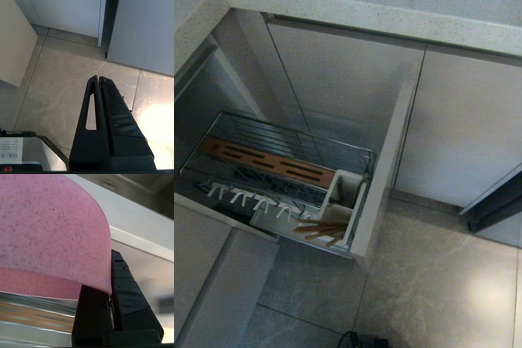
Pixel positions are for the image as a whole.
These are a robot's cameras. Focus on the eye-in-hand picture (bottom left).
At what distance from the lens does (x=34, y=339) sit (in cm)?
50.2

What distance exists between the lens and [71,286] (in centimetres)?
16.6

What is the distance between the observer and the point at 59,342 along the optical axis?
1.676 ft

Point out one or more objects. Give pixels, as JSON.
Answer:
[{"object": "pink bowl", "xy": [13, 225]}]

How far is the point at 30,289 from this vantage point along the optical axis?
6.75 inches

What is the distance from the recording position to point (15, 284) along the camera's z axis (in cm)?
16.9

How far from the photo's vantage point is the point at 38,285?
6.76 inches
